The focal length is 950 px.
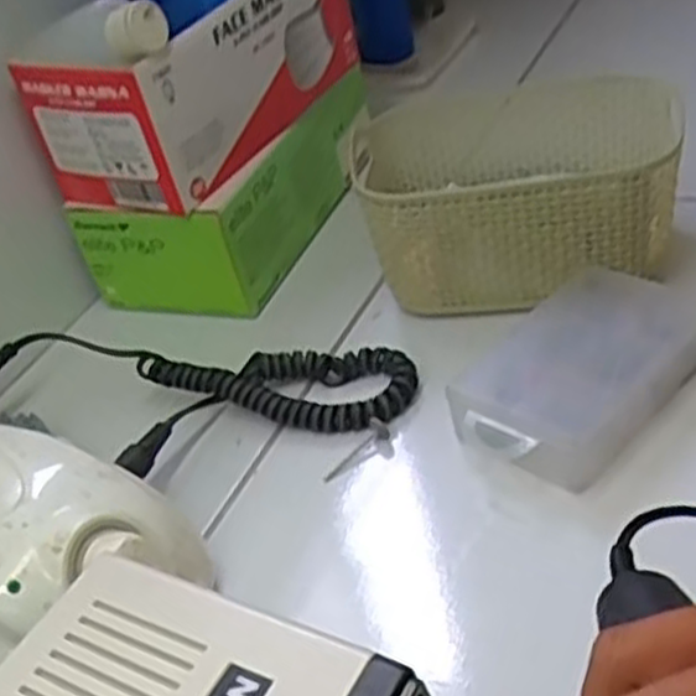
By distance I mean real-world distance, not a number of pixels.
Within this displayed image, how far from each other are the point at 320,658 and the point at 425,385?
0.762 ft

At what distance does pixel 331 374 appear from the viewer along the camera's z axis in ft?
1.669

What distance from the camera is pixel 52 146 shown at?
1.791ft

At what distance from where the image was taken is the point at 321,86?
611mm

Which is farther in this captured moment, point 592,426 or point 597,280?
point 597,280

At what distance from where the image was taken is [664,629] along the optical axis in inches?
8.55

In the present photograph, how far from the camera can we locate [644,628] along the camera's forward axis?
22.1cm

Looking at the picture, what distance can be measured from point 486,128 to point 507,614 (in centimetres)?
29.4

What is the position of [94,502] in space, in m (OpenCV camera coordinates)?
(-0.100, 0.061, 0.371)

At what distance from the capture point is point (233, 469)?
487mm

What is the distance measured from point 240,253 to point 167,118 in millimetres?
89

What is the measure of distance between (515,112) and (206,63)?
0.603 ft

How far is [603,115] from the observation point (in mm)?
556

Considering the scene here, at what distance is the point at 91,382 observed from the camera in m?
0.518

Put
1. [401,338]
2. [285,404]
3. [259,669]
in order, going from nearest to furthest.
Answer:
[259,669] < [285,404] < [401,338]

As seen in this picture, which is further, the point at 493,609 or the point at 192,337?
the point at 192,337

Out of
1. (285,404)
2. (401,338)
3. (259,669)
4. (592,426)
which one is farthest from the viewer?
(401,338)

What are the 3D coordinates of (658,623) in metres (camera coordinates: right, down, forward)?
(0.072, 0.064, 0.220)

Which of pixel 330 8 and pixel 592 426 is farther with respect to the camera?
pixel 330 8

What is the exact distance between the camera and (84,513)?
0.364 metres

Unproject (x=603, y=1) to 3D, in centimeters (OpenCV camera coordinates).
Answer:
(24.9, -33.7, 95.2)

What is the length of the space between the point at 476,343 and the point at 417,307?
1.50 inches

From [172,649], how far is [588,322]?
0.256 meters
